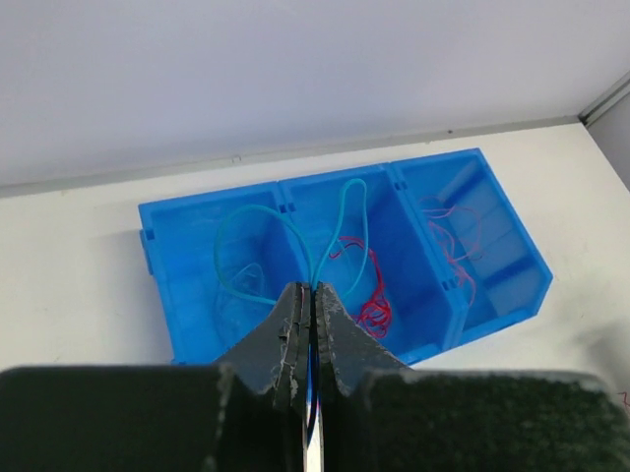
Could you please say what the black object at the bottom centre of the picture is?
A robot gripper

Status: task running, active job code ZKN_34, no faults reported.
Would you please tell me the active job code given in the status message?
ZKN_34

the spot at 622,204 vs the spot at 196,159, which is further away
The spot at 622,204, it's more distant.

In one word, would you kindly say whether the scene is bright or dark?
Bright

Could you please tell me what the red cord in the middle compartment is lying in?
A blue bin

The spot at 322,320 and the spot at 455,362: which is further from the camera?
The spot at 455,362 is further.

